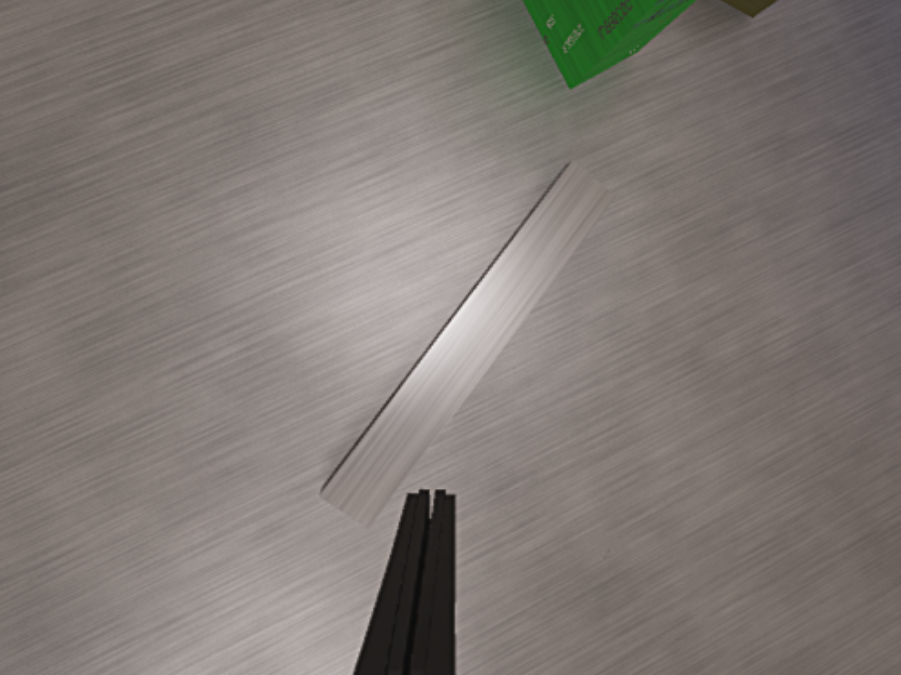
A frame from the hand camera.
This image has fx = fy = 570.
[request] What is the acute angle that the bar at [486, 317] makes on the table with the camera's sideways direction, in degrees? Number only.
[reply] 53
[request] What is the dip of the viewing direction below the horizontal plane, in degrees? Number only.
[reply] 81
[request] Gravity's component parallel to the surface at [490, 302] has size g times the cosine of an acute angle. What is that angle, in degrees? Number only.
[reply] 90
